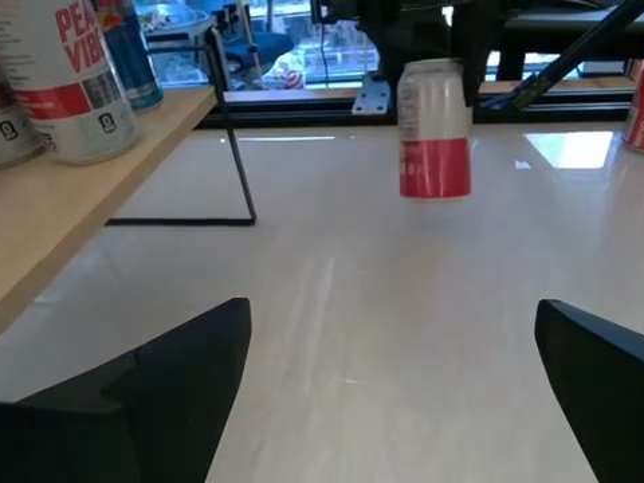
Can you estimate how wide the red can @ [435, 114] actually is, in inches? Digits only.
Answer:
2.3
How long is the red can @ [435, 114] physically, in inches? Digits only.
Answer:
4.3
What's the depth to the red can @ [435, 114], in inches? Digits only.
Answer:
13.7
